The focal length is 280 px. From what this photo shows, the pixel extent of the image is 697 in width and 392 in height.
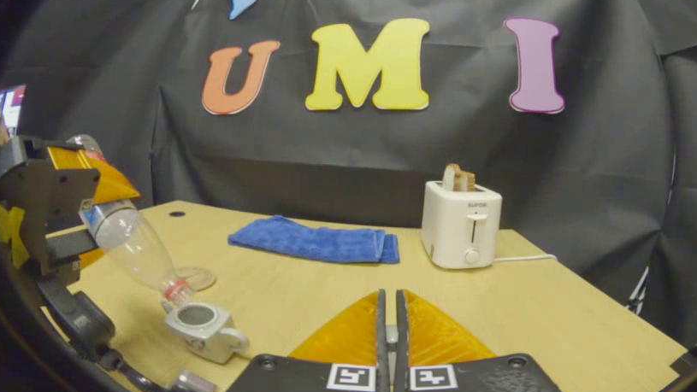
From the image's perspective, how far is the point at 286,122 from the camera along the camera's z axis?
2.673ft

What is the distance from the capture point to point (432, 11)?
24.09 inches

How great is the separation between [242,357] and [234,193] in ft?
2.446

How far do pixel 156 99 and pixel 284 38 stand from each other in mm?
549

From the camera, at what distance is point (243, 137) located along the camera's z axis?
845mm

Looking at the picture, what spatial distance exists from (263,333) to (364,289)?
0.616ft

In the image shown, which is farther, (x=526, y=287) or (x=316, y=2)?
(x=316, y=2)

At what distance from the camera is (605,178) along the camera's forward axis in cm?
50.8

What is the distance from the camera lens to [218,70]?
0.825m

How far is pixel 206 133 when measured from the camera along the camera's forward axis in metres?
0.868

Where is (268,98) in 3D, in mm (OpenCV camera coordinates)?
(-259, -345, 823)

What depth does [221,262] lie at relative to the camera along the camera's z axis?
19.76 inches

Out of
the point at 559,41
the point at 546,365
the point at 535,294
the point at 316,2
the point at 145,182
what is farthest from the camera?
the point at 145,182

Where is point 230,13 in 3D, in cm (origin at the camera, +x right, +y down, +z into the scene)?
(-48.4, -77.4, 79.1)

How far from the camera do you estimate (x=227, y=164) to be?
34.48 inches

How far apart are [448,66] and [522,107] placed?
22.7 centimetres

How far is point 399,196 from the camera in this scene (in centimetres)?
75.6

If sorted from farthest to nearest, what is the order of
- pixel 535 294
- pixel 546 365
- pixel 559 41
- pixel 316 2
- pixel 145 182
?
pixel 145 182
pixel 316 2
pixel 559 41
pixel 535 294
pixel 546 365

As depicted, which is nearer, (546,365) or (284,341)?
(546,365)

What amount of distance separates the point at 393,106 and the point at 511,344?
0.663m

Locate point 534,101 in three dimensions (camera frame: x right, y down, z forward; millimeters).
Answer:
(455, -271, 554)

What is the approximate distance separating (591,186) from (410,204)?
0.507 metres
